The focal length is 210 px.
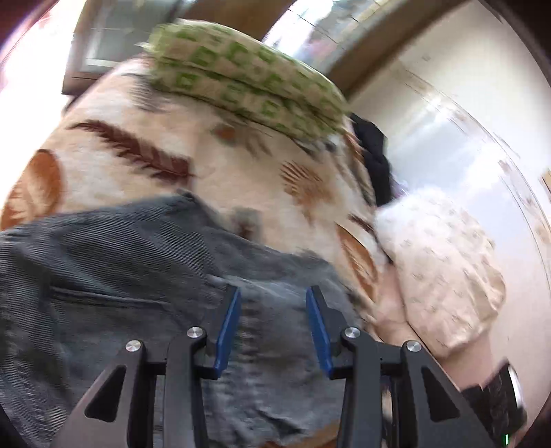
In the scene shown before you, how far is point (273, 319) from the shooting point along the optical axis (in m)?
0.17

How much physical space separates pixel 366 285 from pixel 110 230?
1.316 ft

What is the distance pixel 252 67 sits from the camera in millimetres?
275

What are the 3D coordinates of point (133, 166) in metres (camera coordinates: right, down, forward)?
(-0.157, -0.079, 0.192)

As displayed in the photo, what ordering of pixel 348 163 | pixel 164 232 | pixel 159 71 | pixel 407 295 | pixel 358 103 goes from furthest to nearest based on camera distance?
1. pixel 358 103
2. pixel 348 163
3. pixel 407 295
4. pixel 159 71
5. pixel 164 232

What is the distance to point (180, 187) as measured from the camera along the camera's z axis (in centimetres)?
22.0

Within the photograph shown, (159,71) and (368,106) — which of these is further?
(368,106)

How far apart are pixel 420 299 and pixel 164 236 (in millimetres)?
445

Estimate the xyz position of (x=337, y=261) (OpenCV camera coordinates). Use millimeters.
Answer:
(108, 40, 338)

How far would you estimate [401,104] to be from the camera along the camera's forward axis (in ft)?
3.00

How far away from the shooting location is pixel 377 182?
51.9cm

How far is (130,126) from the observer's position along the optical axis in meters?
0.21

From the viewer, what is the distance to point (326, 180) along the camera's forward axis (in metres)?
0.46

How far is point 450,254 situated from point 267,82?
0.50m

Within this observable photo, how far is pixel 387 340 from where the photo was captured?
0.35m

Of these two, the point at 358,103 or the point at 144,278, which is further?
the point at 358,103

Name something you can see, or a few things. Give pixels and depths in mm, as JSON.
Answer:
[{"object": "pale pillow", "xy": [444, 276], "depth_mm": 310}, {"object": "dark garment", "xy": [375, 159], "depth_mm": 539}]
